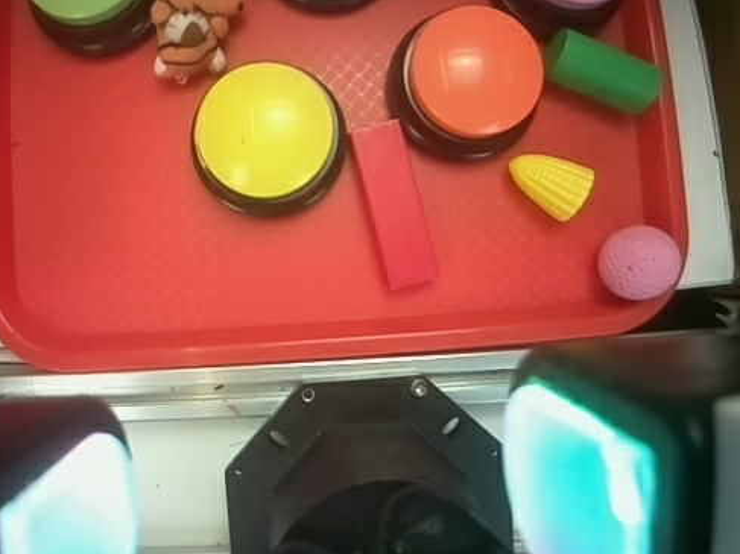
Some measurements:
- Based on real dimensions, which is larger, the yellow button at <266, 131> or the small yellow corn cob at <552, 185>?
= yellow button
- Would moving the small yellow corn cob at <552, 185> left or right bring it to the horizontal centre of the image?
= left
- Down or up in the picture: which way must the red tray at <93, 287> go to end up at the yellow button at <266, 131>?
= up
- Is the red block at <395, 204> too wide for fingers limited to a 5 centimeters opening?
= Nope.
- With the red block at <395, 204> as the goal, is the required motion of the yellow button at <266, 131> to the left or to the right in the image?
= right
- Measured against the yellow button at <266, 131>, does the red tray at <93, 287> sit left or right in the frame?
= left
- Assuming the red tray at <93, 287> stays put, should the small yellow corn cob at <552, 185> be carried down or up in the picture to reach it?
= down
